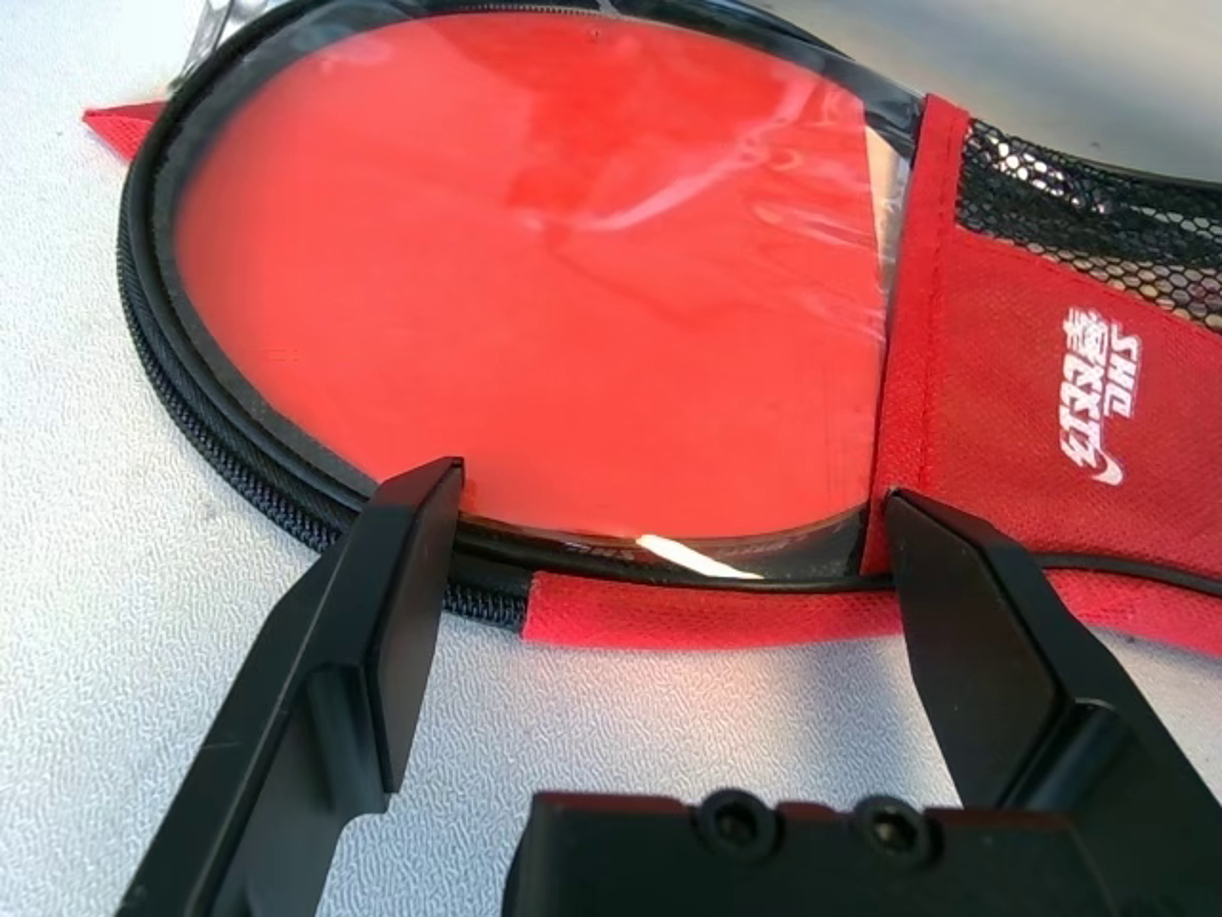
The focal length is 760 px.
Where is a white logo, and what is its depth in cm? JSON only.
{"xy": [1100, 354], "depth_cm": 15.1}
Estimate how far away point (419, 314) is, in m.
0.139
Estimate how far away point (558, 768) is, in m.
0.123
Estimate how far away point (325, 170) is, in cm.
15.2
